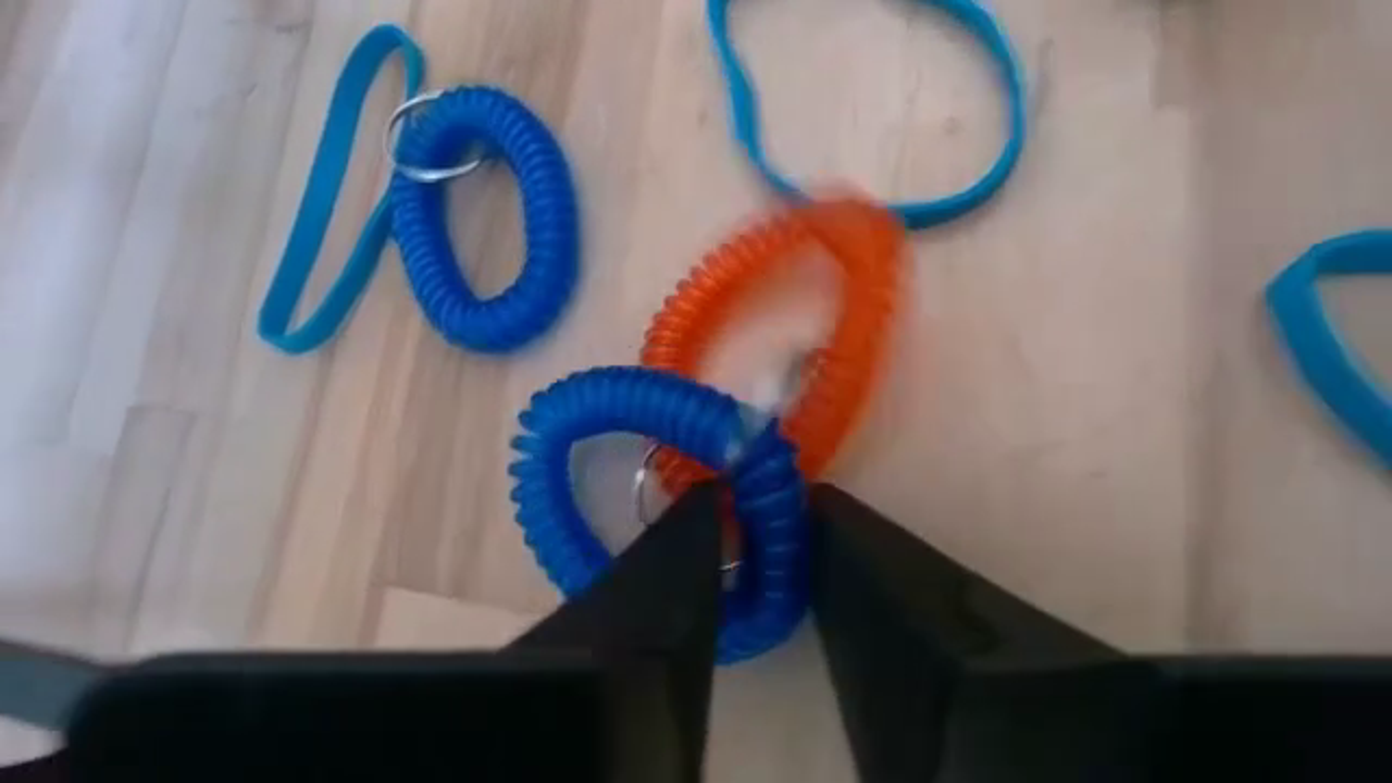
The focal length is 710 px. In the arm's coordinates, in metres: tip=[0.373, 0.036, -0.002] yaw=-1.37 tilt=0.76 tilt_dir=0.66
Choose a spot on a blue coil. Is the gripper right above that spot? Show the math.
Blue coil: at (636, 401)
Where the gripper would land: (766, 520)
Offset right in the picture ≈ -0.014 m
Offset up in the picture ≈ 0.016 m
Picture right, in the arm's axes = (cos(yaw), sin(yaw)) = (cos(-1.37), sin(-1.37)) = (0.199, -0.980)
Picture up, in the arm's axes = (-sin(yaw), cos(yaw)) = (0.980, 0.199)
Move = offset right · picture right + offset up · picture up = -0.014 · (0.199, -0.980) + 0.016 · (0.980, 0.199) = (0.013, 0.017) m
Goal = tip + move = (0.373, 0.036) + (0.013, 0.017) = (0.386, 0.053) m
Length of the move = √(0.013² + 0.017²) = 0.021 m
Lined up (within 0.02 m)? 0.021 ≥ 0.02, so no
